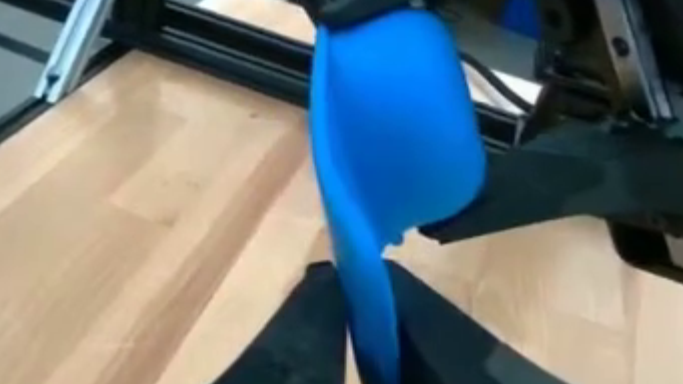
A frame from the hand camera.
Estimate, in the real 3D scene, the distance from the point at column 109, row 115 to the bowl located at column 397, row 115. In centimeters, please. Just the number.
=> 36.3
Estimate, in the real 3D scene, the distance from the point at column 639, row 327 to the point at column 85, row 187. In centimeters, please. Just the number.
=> 35.0
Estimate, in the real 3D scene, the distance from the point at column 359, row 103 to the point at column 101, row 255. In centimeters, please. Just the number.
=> 26.2
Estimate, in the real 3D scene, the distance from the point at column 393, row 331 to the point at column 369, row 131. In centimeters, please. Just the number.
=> 6.4
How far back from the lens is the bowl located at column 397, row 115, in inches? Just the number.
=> 5.6
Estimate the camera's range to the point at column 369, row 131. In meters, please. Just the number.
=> 0.139
